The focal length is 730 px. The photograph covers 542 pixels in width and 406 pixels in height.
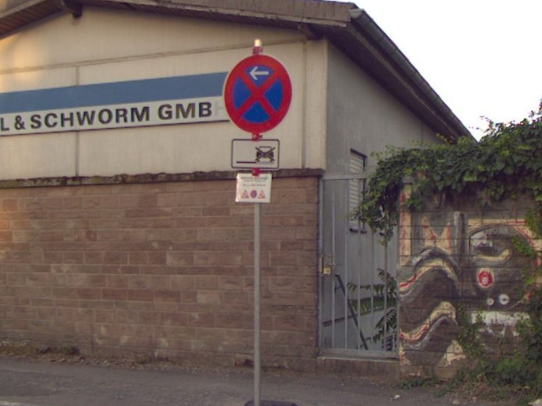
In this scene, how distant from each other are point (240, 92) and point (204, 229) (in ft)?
10.8

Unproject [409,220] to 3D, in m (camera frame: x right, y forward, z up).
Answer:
(1.49, 7.79, -0.19)

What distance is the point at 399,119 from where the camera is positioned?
469 inches

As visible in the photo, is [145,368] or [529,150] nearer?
[529,150]

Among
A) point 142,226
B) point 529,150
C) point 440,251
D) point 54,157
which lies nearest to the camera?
point 529,150

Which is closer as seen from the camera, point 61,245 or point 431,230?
point 431,230

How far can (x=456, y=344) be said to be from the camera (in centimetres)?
753

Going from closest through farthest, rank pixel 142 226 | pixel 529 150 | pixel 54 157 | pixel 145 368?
pixel 529 150
pixel 145 368
pixel 142 226
pixel 54 157

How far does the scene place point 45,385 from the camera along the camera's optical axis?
750cm

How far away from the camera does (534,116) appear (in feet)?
24.9

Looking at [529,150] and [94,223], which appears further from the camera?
[94,223]

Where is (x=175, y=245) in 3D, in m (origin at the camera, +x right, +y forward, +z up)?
(-1.15, 8.91, -0.50)

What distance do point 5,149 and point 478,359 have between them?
7015mm

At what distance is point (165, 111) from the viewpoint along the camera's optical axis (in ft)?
31.1

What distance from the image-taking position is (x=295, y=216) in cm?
834

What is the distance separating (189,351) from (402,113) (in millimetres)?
5627

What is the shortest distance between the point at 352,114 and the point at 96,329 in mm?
4218

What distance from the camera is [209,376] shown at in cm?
789

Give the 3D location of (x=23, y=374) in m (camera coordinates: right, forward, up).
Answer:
(-2.72, 8.03, -1.83)

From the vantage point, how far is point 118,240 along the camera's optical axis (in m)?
9.24

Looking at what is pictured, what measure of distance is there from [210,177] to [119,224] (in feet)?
4.57

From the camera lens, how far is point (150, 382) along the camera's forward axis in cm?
769

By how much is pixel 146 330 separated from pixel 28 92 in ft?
12.2
